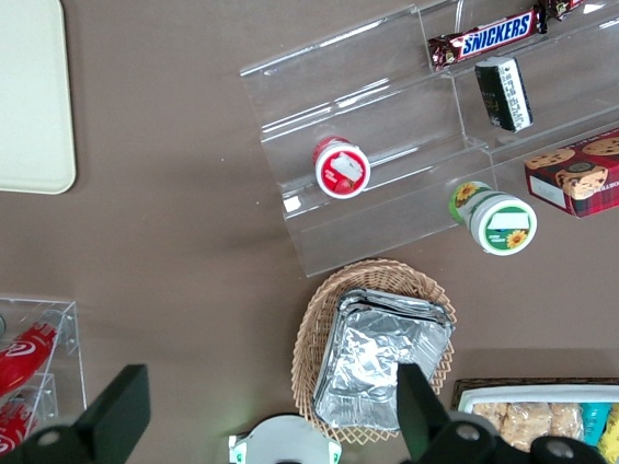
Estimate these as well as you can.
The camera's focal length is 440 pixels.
Depth ordering question: the spot at pixel (265, 372) in front of the spot at pixel (336, 117) relative to the camera? Return a boolean.
Answer: false
Roughly how far is the spot at pixel (227, 157) from the spot at pixel (438, 194) in the actual scene? Reply in plain English.
Answer: As the crow flies, the spot at pixel (227, 157) to the spot at pixel (438, 194) is 10.6 inches.
Between the spot at pixel (572, 185) and the spot at pixel (241, 409), which is further from where the shot was taken? Reply in plain English.
Answer: Looking at the spot at pixel (241, 409) and the spot at pixel (572, 185), the one further back is the spot at pixel (241, 409).
Give me the range from the camera to the spot at pixel (306, 113). Reply in plain English.
Answer: The scene depth at the spot at pixel (306, 113) is 21.5 inches.
What's the distance between the spot at pixel (306, 113) and the spot at pixel (265, 372)? Reply in plain English.
Answer: A straight line from the spot at pixel (306, 113) to the spot at pixel (265, 372) would be 15.7 inches long.
Tell me how far into the scene the spot at pixel (227, 157) sits, measured from the camera. Reply in plain English.
Answer: From where the picture was taken, the spot at pixel (227, 157) is about 22.3 inches away.
How far into the scene is the spot at pixel (438, 194), counting from the camera? Reply in plain English.
Answer: The spot at pixel (438, 194) appears at a camera distance of 19.8 inches.
